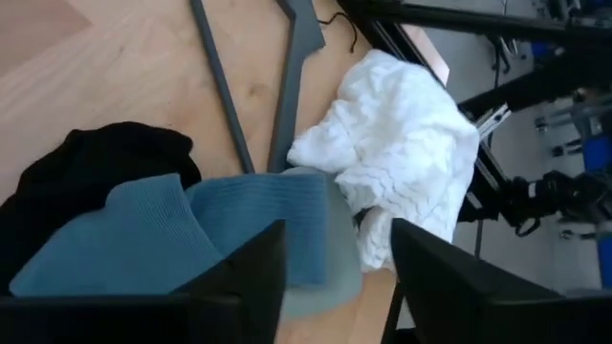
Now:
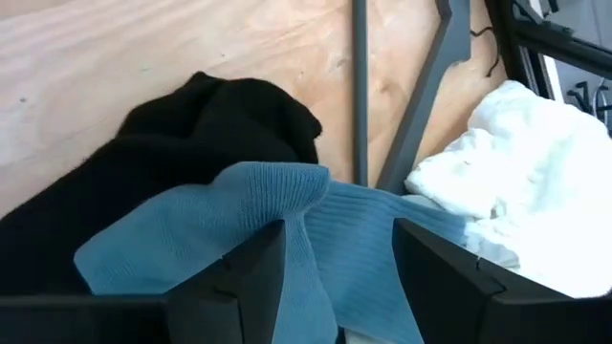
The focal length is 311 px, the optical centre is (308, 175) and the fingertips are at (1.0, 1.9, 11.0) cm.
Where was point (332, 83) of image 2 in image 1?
[201, 101]
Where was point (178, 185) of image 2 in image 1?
[75, 216]
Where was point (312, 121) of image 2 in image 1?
[181, 139]
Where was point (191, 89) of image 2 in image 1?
[67, 144]
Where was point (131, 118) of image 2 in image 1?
[23, 179]
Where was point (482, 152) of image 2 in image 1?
[342, 118]
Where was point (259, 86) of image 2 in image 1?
[123, 125]
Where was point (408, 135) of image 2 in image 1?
[281, 122]
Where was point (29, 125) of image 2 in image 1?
out of view
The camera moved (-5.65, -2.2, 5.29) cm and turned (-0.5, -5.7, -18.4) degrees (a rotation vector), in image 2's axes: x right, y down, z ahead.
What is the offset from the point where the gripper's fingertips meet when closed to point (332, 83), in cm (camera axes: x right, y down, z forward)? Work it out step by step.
Same point in image 1: (201, 101)
Lens distortion: small
With the camera's turn undone = (201, 101) rotated by (0.5, 5.7, 18.4) degrees = (262, 76)
Shift in x = 262 − 332 = -70 px
Pixels from centre = 262 − 308 = -46 px
Depth = (focal length × move right − pixels from centre × move ahead) / shift = (311 × (-5.65) − (-46) × 5.29) / (-70) = (-1757.15 − (-243.34)) / (-70) = -1513.81 / (-70) = 21.6 cm
Right of the camera = (x − centre x) × depth / focal length = (332 − 308) × 21.6 / 311 = 1.7 cm
Down from the camera = (y − centre y) × depth / focal length = (83 − 175) × 21.6 / 311 = -6.4 cm
From the fingertips = (right, down, depth) − fingertips = (1.7, -6.4, 21.6) − (1.0, 1.9, 11.0) = (0.7, -8.3, 10.6) cm
Would the fingertips close on that exact spot? no
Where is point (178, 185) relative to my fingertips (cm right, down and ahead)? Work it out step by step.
Same point in image 1: (75, 216)
Lens distortion: small
With the camera's turn undone = (75, 216) rotated by (0.5, 5.7, 18.4) degrees = (119, 145)
Shift in x = 119 − 178 = -59 px
Pixels from centre = 119 − 308 = -189 px
Depth = (focal length × move right − pixels from centre × move ahead) / shift = (311 × (-5.65) − (-189) × 5.29) / (-59) = (-1757.15 − (-999.81)) / (-59) = -757.34 / (-59) = 12.8 cm
Right of the camera = (x − centre x) × depth / focal length = (178 − 308) × 12.8 / 311 = -5.4 cm
Down from the camera = (y − centre y) × depth / focal length = (185 − 175) × 12.8 / 311 = 0.4 cm
From the fingertips = (right, down, depth) − fingertips = (-5.4, 0.4, 12.8) − (1.0, 1.9, 11.0) = (-6.4, -1.5, 1.8) cm
Would the fingertips close on that exact spot? no
